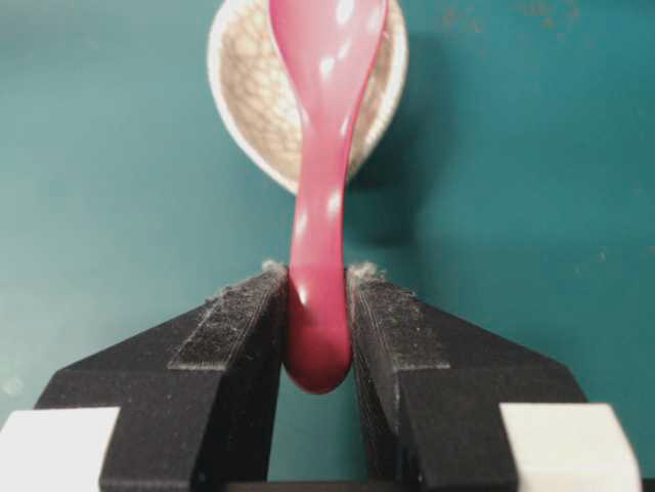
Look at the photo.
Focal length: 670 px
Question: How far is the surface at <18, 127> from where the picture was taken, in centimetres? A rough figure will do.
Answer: 25 centimetres

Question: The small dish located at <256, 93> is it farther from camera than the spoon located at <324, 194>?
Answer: yes

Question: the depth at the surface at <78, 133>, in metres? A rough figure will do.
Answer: 0.25 metres

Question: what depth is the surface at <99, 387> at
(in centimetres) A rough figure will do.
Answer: 8 centimetres

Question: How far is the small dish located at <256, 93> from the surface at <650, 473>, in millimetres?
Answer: 164 millimetres

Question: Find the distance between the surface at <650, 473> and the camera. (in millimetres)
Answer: 168 millimetres

